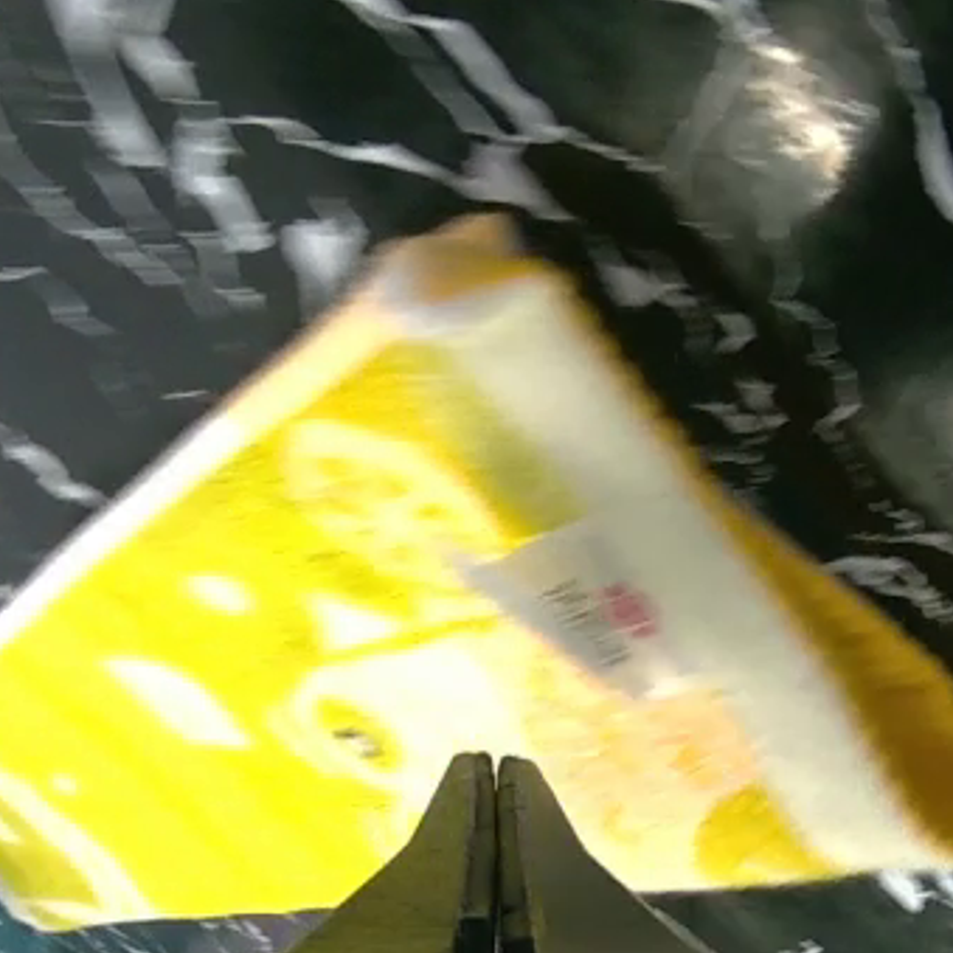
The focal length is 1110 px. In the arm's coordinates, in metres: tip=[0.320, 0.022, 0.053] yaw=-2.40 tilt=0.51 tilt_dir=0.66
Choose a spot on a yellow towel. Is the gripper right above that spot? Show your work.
Yellow towel: pixel (437, 543)
Spot straight below the gripper: (576, 657)
Gap right in the picture ≈ -0.028 m
Gap up in the picture ≈ 0.007 m
Picture right, in the arm's axes = (cos(yaw), sin(yaw)) = (cos(-2.40), sin(-2.40)) = (-0.737, -0.675)
Picture up, in the arm's axes = (-sin(yaw), cos(yaw)) = (0.675, -0.737)
Move = gap right × picture right + gap up × picture up = -0.028 × (-0.737, -0.675) + 0.007 × (0.675, -0.737) = (0.025, 0.014) m
Target = tip + move = (0.320, 0.022) + (0.025, 0.014) = (0.345, 0.036) m
Distance to move = √(0.025² + 0.014²) = 0.029 m
Lined up (within 0.02 m)? 0.029 ≥ 0.02, so no
